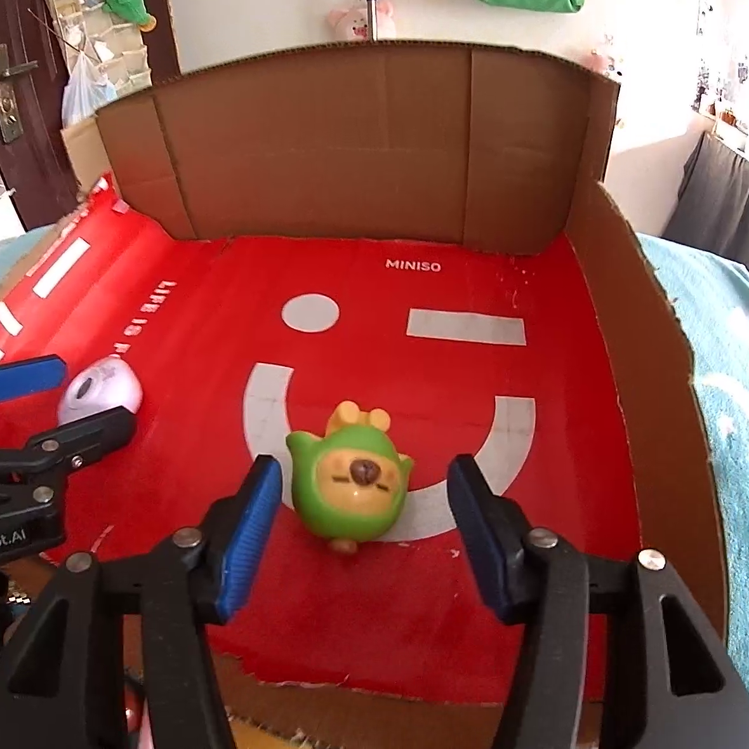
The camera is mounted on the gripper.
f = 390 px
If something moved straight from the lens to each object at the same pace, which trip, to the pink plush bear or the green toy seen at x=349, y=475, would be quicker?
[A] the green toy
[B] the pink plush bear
A
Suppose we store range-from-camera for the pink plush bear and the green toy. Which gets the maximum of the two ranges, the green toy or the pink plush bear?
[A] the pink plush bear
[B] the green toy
A
